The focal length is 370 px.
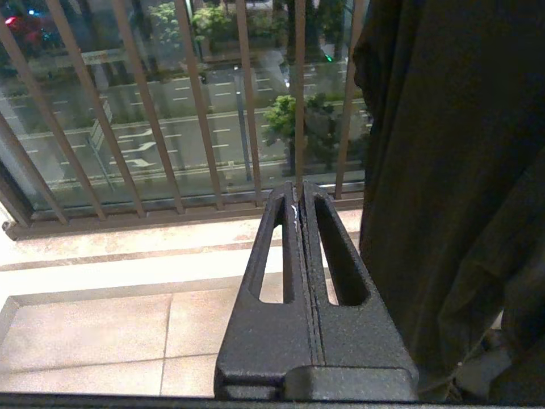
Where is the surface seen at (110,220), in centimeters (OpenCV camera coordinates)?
(-51.3, 5.0, 117.4)

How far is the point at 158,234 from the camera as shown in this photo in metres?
1.19

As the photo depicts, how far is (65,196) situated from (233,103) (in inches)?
24.30

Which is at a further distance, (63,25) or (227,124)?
(227,124)

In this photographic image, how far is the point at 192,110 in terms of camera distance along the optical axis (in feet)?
3.17

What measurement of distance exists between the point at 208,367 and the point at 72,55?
94.2 centimetres

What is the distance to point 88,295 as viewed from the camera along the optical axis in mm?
1312

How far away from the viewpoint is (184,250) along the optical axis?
1.16 metres

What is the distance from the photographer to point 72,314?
130.0cm

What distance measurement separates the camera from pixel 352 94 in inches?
38.01

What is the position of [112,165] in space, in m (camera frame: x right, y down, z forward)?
(-0.459, -0.113, 1.064)

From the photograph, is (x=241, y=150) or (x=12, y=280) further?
(x=12, y=280)

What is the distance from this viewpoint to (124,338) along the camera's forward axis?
4.052ft

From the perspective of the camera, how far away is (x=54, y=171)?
1.07 m

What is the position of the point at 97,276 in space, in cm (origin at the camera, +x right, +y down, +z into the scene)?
(-59.6, 24.5, 125.7)

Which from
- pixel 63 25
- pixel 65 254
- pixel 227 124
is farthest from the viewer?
pixel 65 254

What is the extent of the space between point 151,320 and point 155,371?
182 millimetres

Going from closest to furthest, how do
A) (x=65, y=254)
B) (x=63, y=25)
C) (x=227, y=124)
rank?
(x=63, y=25) → (x=227, y=124) → (x=65, y=254)

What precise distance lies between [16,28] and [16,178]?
19.22 inches

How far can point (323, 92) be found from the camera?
96.7 cm

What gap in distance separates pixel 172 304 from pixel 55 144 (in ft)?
2.14

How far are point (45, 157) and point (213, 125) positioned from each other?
487 millimetres

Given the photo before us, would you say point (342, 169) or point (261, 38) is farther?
point (342, 169)
